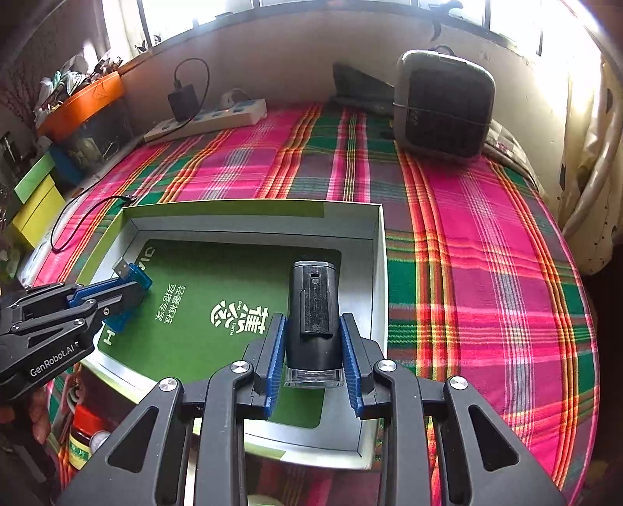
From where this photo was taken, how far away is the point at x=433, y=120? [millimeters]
205 mm
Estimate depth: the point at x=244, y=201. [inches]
6.4 in
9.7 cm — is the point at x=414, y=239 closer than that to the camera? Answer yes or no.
No
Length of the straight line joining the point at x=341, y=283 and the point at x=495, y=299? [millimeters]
121 mm
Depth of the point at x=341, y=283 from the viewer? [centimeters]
15.7 cm
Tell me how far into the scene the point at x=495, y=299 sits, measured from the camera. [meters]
0.139 m
